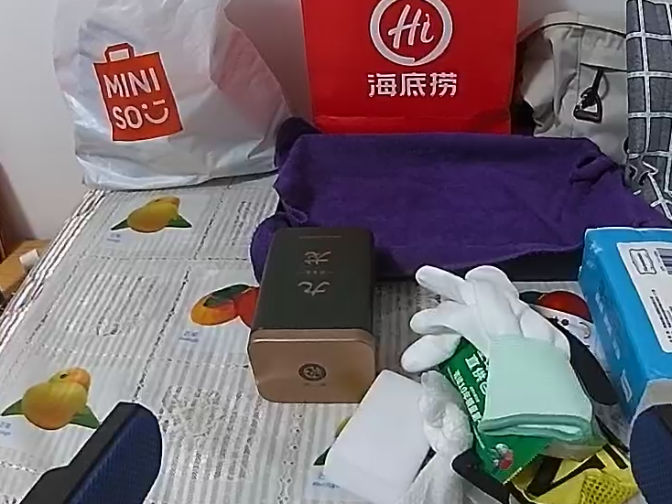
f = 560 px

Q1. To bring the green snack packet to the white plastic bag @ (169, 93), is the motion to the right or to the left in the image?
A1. Left.

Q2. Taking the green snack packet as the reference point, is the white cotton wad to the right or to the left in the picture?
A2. Left.

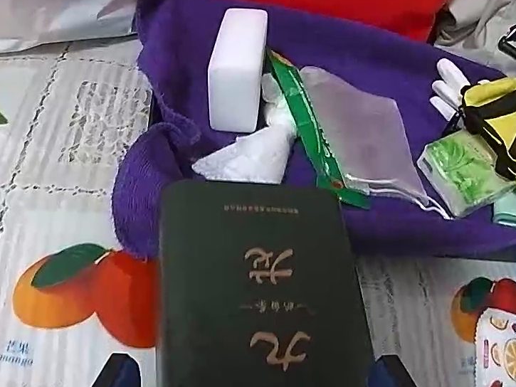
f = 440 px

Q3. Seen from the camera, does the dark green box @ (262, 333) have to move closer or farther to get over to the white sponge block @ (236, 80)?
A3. Farther.

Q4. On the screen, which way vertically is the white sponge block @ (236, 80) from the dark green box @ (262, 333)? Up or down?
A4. Up.

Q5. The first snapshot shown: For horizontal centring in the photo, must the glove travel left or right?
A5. Left.

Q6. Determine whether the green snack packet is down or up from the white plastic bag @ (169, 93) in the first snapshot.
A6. Down.

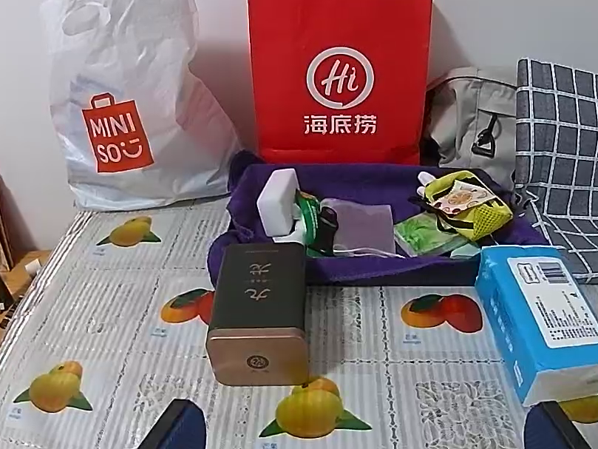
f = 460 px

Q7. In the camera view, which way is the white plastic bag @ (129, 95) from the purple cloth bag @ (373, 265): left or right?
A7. Left.

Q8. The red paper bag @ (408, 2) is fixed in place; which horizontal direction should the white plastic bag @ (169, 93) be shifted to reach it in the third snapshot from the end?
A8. Right.

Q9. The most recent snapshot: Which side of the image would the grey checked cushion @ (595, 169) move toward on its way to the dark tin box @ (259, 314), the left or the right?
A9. Left.

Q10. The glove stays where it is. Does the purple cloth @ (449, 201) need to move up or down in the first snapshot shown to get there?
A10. Down.

